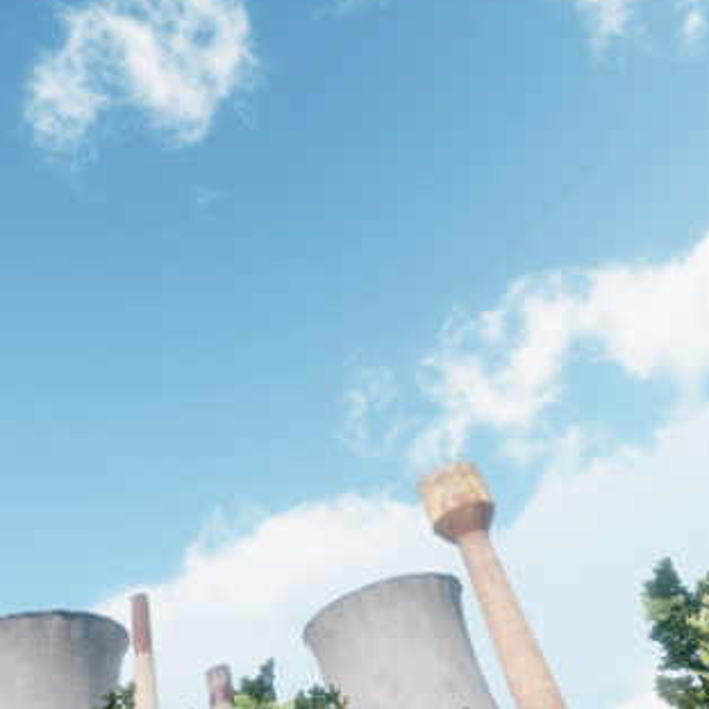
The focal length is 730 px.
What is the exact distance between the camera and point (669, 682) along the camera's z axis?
73.7 feet

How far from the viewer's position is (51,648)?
8306cm

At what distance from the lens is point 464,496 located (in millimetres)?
78854

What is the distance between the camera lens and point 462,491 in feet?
260

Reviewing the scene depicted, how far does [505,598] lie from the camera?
74.0m

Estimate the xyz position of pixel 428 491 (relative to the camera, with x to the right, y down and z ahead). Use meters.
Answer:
(8.17, 14.76, 81.27)

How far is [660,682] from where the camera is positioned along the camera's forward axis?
22.5m

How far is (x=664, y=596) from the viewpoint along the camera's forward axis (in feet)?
76.9

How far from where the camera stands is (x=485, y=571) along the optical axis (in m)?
75.9

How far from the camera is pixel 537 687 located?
68.6 metres
